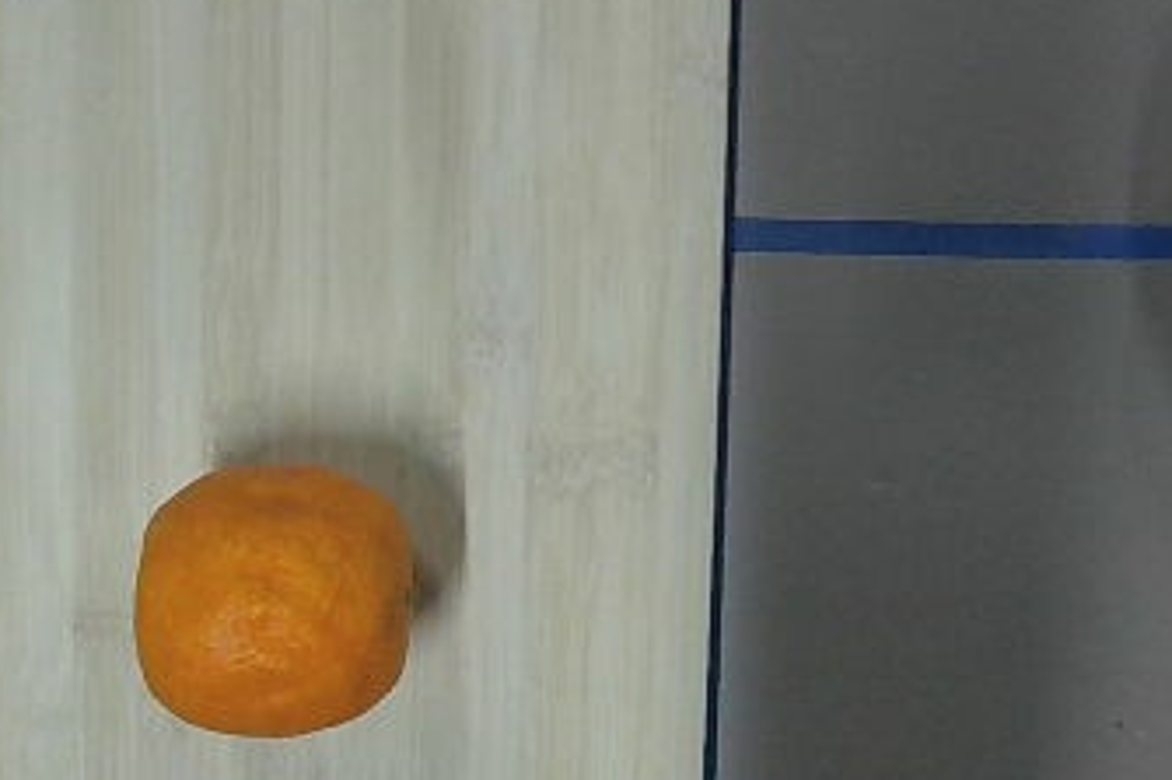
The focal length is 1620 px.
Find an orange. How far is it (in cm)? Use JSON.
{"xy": [274, 568], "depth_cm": 41.9}
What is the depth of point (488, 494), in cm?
47.4
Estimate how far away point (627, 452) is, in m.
0.47
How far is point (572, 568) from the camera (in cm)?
47.9
